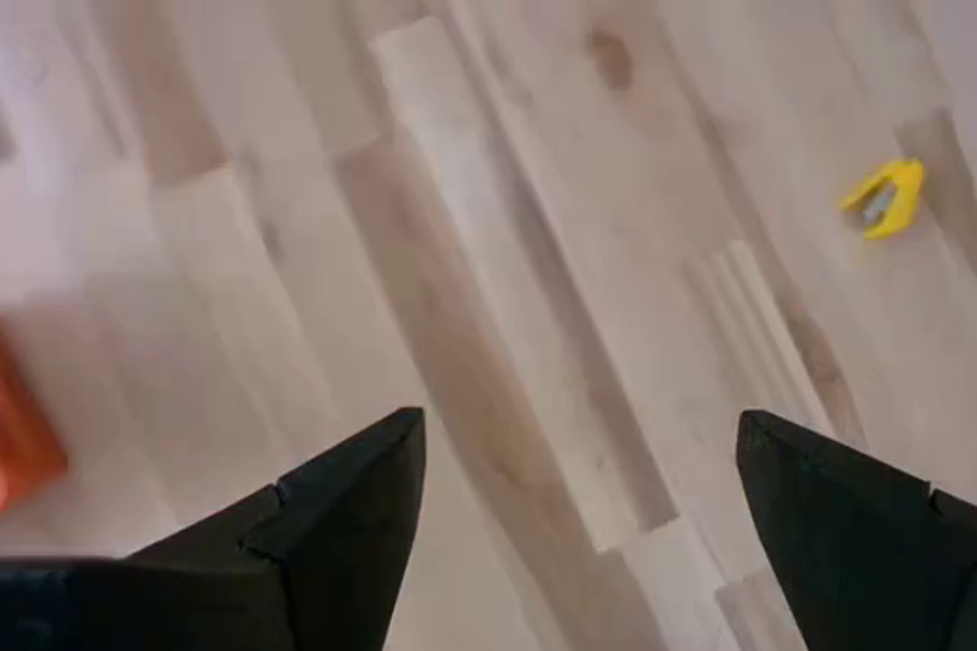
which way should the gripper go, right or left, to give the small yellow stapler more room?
left
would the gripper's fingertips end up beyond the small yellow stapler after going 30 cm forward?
yes
